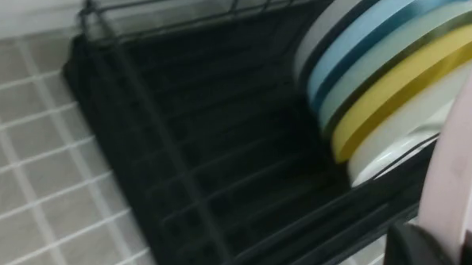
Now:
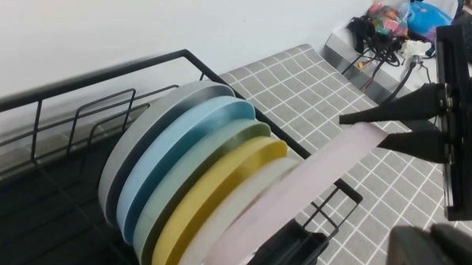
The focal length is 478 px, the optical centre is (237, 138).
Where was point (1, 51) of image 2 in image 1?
out of view
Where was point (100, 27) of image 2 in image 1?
out of view
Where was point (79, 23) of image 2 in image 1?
out of view
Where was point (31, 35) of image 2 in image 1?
out of view
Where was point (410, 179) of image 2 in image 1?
out of view
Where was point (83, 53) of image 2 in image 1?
out of view
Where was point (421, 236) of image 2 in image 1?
on the gripper
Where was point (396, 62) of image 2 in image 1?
out of view
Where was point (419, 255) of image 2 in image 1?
on the gripper
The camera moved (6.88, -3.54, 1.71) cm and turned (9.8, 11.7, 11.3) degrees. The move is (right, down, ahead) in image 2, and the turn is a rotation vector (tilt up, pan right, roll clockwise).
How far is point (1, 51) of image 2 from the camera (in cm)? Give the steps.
Match in image 1: out of view, so can't triangulate
Estimated depth ≈ 39.7 cm
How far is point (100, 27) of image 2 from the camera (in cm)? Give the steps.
Match in image 1: out of view, so can't triangulate
Estimated depth ≈ 45.7 cm
